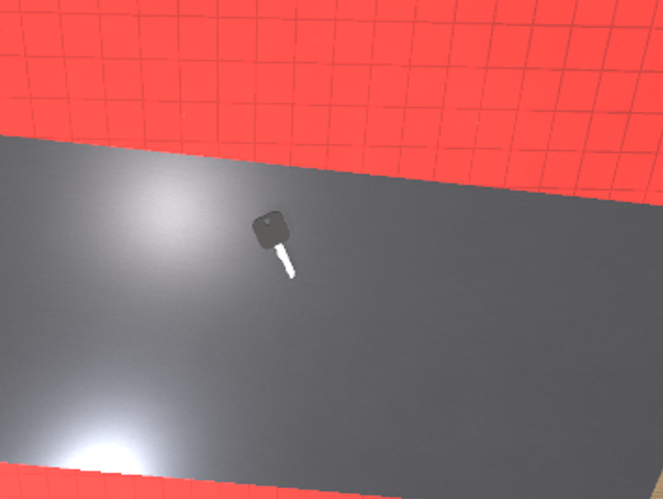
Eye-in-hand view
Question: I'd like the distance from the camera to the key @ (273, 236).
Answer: About 13.7 inches

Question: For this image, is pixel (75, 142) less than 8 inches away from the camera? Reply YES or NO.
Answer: NO

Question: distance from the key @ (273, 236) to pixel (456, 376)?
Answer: About 6.7 inches

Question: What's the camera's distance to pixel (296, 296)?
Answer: About 14.3 inches

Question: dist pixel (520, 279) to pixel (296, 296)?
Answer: About 6.0 inches

